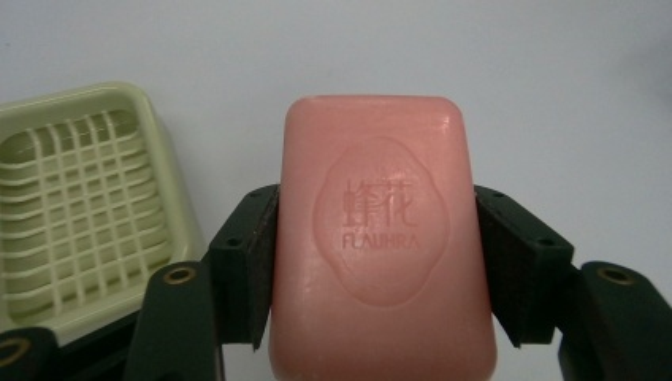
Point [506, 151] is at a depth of 9.1 inches.
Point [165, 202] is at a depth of 6.1 inches.
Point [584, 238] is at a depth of 8.1 inches.
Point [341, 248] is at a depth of 2.8 inches.
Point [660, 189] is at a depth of 9.0 inches.
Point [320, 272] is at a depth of 2.8 inches.
